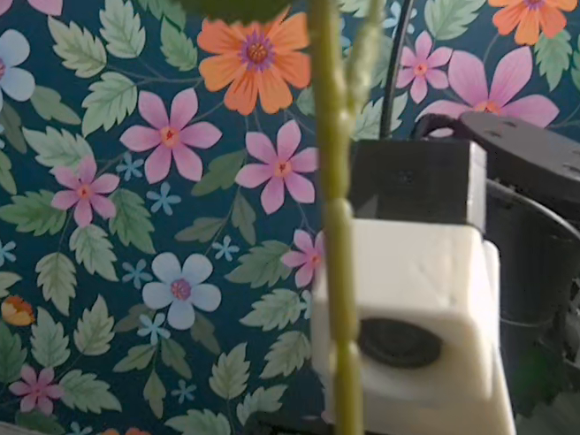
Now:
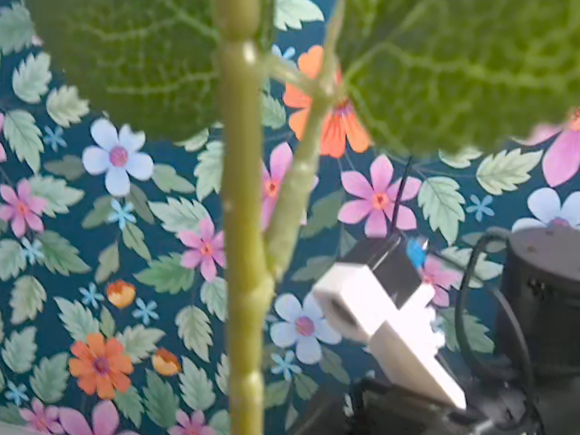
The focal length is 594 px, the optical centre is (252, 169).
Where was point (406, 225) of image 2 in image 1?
[303, 197]
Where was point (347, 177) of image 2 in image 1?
[252, 138]
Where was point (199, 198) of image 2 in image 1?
[84, 133]
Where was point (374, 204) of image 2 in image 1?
[275, 171]
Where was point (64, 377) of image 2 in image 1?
out of view
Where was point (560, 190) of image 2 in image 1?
hidden
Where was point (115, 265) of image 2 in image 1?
out of view
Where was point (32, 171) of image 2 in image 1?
out of view
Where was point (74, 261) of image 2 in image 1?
out of view
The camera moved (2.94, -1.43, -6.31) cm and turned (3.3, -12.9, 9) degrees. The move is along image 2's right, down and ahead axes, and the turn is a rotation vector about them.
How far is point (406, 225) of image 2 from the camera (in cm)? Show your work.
Match in image 1: (303, 197)
Lens distortion: small
Corrected for the turn = (303, 197) rotated by (-3.3, 12.9, -9) degrees = (450, 214)
Shift in x = 450 − 406 = 44 px
Pixels from centre = 450 − 252 = 198 px
Depth = (focal length × move right − pixels from centre × move ahead) / shift = (594 × 2.94 − 198 × (-6.31)) / 44 = (1746.36 − (-1249.38)) / 44 = 2995.74 / 44 = 68.1 cm
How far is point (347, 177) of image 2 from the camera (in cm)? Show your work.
Match in image 1: (252, 138)
Lens distortion: small
Corrected for the turn = (252, 138) rotated by (-3.3, 12.9, -9) degrees = (385, 162)
Shift in x = 385 − 347 = 38 px
Pixels from centre = 385 − 252 = 133 px
Depth = (focal length × move right − pixels from centre × move ahead) / shift = (594 × 2.94 − 133 × (-6.31)) / 38 = (1746.36 − (-839.23)) / 38 = 2585.59 / 38 = 68.0 cm
